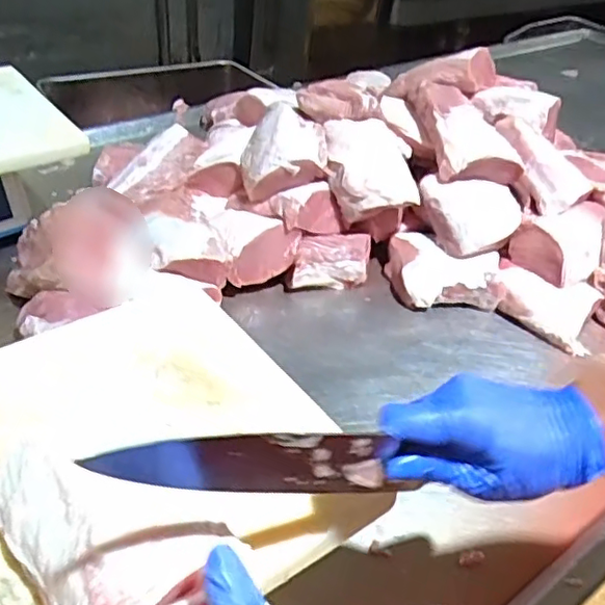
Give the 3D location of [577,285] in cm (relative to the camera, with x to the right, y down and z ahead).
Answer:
(39.8, -2.5, 93.1)

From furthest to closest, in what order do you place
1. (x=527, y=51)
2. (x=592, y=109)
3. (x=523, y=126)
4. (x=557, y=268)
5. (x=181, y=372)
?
1. (x=527, y=51)
2. (x=592, y=109)
3. (x=523, y=126)
4. (x=557, y=268)
5. (x=181, y=372)

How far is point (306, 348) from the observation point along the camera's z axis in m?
0.839

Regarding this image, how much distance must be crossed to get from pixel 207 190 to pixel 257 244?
0.170 m

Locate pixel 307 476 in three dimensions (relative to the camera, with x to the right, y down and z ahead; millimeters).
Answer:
(3, 96, 355)

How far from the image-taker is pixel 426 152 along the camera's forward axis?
3.382ft

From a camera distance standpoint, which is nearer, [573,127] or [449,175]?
[449,175]

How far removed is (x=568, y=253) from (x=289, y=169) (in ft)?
1.359

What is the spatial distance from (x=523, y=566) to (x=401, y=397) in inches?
9.02

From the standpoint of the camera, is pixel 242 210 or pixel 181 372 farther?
pixel 242 210

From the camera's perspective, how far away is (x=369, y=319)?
0.907m

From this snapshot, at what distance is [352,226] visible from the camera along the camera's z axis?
960 millimetres

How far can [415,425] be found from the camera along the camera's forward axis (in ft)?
1.214

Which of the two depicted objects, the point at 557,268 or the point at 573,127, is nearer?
the point at 557,268

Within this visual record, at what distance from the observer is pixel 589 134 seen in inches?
59.35

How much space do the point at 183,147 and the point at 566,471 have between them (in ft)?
2.712

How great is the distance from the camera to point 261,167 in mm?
919

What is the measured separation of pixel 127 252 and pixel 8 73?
458 mm

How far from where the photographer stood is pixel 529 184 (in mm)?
953

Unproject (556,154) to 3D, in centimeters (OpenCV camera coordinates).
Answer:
(39.7, -23.1, 100.2)

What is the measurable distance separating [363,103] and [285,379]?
528mm

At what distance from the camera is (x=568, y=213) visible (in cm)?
94.4

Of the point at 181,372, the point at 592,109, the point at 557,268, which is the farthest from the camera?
the point at 592,109
